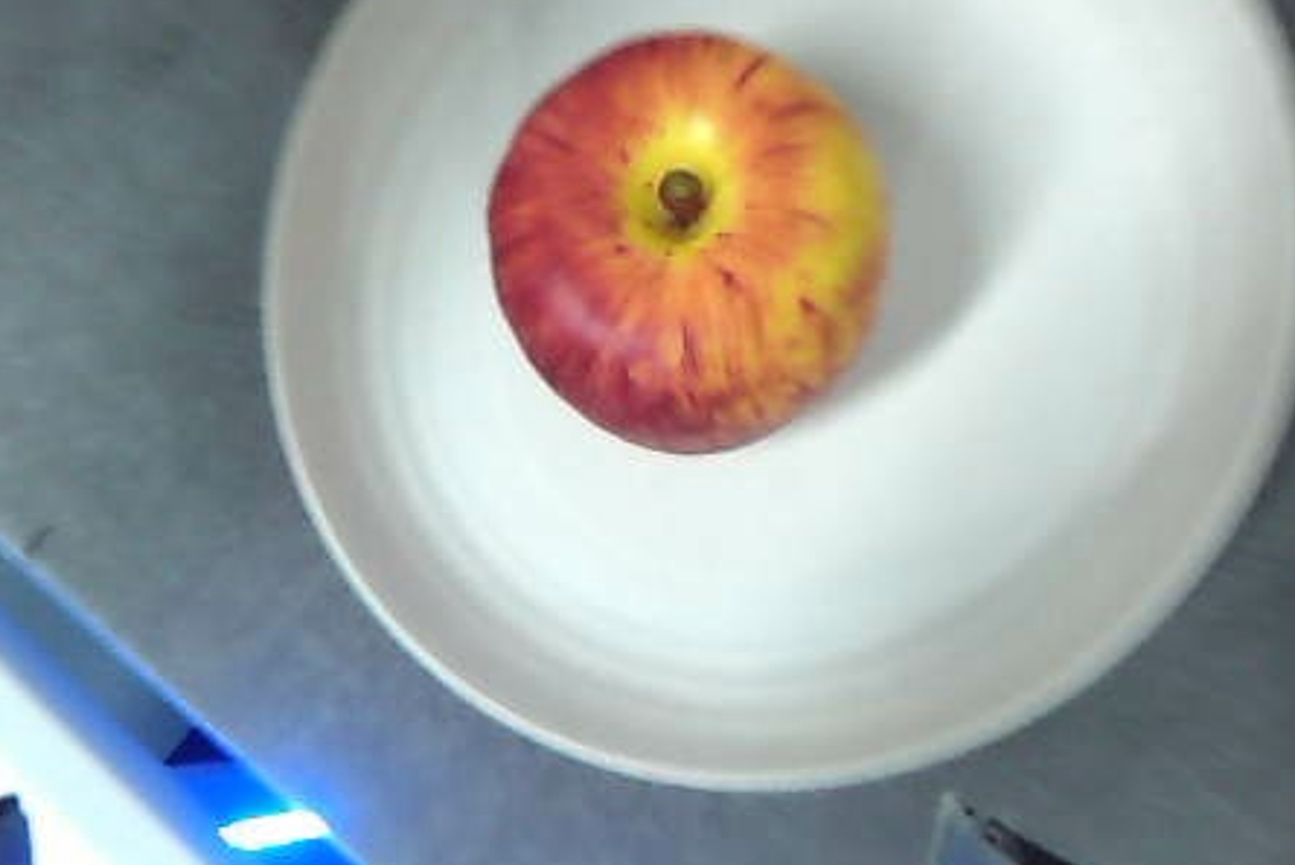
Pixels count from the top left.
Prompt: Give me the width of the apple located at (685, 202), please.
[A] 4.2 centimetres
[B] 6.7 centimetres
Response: B

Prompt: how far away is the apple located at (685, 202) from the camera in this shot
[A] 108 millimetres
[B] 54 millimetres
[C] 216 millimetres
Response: C

